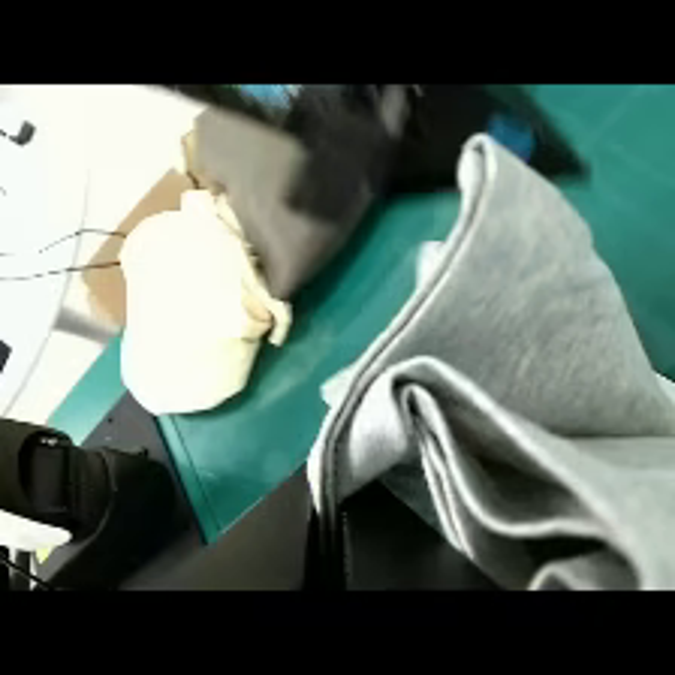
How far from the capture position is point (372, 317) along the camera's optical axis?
590mm

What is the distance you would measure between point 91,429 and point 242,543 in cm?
76.0

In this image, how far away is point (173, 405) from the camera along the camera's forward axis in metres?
0.700

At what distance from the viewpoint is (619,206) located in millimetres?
468

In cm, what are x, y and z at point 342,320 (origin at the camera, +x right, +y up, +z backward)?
(4.3, 4.8, -61.3)

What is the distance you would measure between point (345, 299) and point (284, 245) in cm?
7.2

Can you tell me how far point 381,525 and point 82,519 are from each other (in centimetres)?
53.6

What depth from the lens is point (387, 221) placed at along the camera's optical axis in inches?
23.99

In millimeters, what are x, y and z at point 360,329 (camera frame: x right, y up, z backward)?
(58, 39, -596)

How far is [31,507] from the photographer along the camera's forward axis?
1.888 ft

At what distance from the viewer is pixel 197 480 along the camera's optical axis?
0.686 meters

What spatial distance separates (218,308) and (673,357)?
15.00 inches

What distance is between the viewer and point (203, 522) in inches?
26.10

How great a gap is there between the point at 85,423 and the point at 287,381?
338 mm

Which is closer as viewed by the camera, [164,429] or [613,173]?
[613,173]

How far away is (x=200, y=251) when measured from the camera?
65.8cm

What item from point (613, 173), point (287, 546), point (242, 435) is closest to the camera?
point (287, 546)

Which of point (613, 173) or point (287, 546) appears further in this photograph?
point (613, 173)

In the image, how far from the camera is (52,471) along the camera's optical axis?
23.13 inches

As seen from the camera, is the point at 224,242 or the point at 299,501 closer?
the point at 299,501

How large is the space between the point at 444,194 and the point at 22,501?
1.419 feet

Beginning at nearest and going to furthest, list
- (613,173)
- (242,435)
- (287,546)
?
1. (287,546)
2. (613,173)
3. (242,435)

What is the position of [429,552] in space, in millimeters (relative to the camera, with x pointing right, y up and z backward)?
(22, -29, -113)
